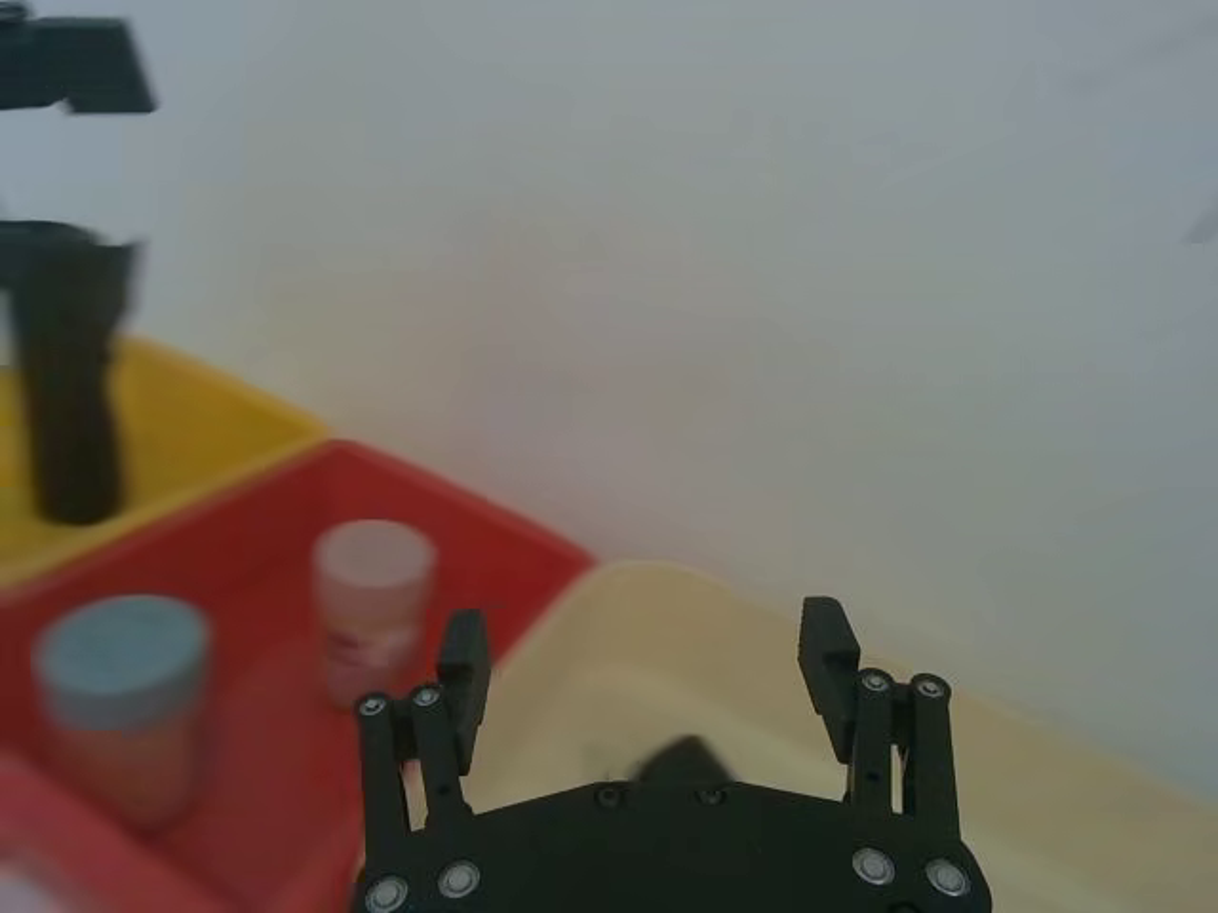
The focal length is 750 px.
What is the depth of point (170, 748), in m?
0.272
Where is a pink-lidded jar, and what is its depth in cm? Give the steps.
Pixel: (373, 565)
Opposite edges: (320, 614), (423, 614)
Size in pixels = 423 - 320 = 103 px
Physical size ≈ 4.4 cm
Distance = focal length * physical size / size in pixels = 750 * 4.4 / 103 = 32.0 cm
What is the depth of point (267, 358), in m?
0.489
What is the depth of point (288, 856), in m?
0.291
